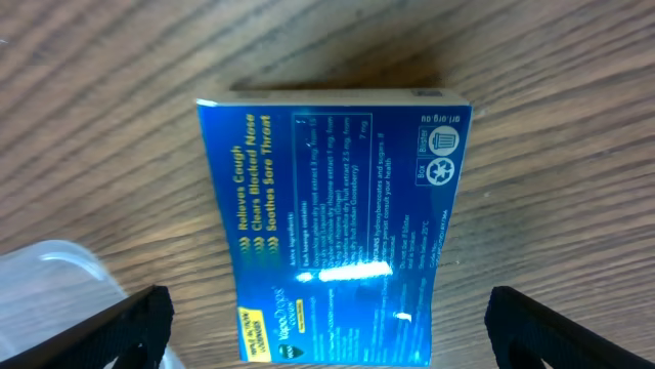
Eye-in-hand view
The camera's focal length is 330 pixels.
the depth at the spot at 265,240? about 11.4 cm
the depth at the spot at 644,106? about 11.8 cm
the depth at the spot at 274,320? about 12.9 cm
the depth at the spot at 87,52? about 12.5 cm
the depth at the spot at 367,182? about 10.4 cm
the depth at the spot at 42,140? about 14.2 cm
20 cm: is the spot at 644,124 farther than that from the camera? Yes or no? no
How far apart are the spot at 42,140 and the spot at 367,182 in real space, point to point? about 14.2 cm
